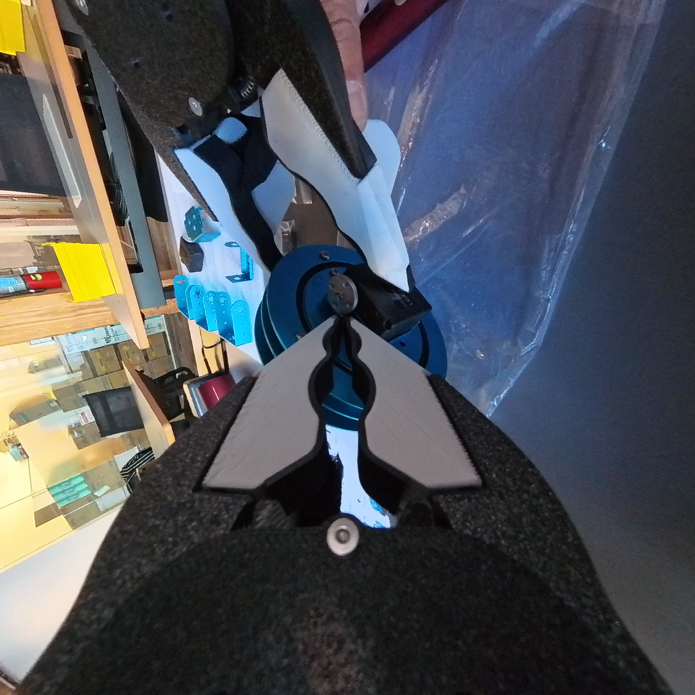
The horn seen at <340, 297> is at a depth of fifteen centimetres.
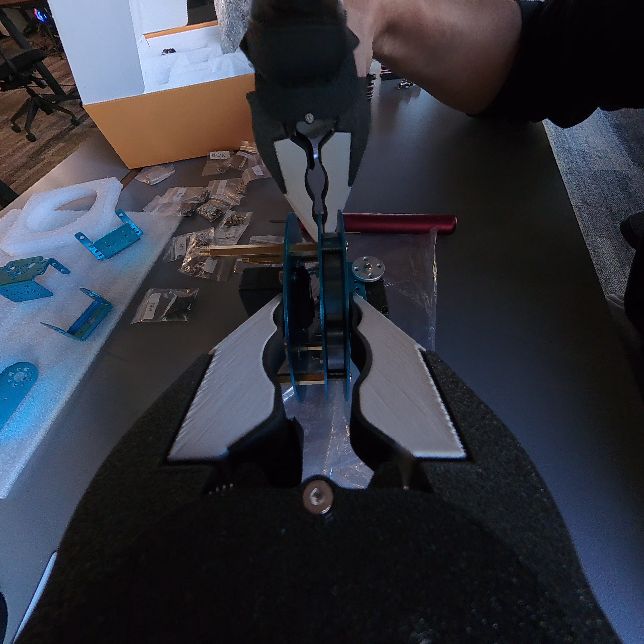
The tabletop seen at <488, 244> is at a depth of twenty-seven centimetres.
